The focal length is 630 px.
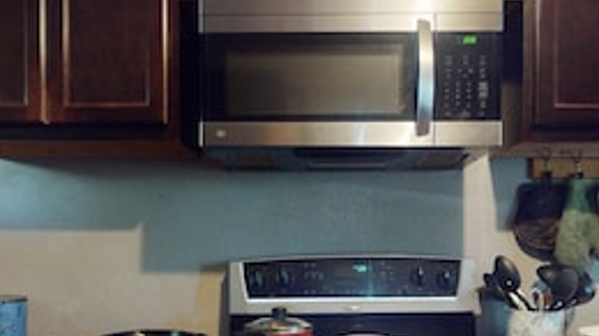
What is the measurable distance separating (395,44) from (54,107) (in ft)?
2.75

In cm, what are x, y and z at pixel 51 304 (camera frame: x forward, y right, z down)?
(191, -75, 42)

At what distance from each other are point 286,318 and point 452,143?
25.3 inches

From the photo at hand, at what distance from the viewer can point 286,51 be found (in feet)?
5.03

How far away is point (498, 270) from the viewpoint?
5.31ft

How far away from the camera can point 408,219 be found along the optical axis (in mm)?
1895

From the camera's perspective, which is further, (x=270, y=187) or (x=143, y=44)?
(x=270, y=187)

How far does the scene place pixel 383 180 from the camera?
6.29ft

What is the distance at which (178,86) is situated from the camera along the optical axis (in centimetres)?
159

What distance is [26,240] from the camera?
193 centimetres

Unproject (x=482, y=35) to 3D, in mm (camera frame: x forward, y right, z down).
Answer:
(1504, 428, -300)

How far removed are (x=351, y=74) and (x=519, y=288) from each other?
2.40ft

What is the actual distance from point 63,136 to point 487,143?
1.04m

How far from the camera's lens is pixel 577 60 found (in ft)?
5.11

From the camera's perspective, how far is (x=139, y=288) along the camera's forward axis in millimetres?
1907

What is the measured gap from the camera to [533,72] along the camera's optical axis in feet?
5.13

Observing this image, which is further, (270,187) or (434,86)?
(270,187)

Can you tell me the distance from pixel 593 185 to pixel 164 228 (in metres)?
1.29

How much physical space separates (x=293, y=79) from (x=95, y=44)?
0.49 metres

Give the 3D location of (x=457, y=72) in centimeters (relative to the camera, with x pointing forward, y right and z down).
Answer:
(150, 37, -22)
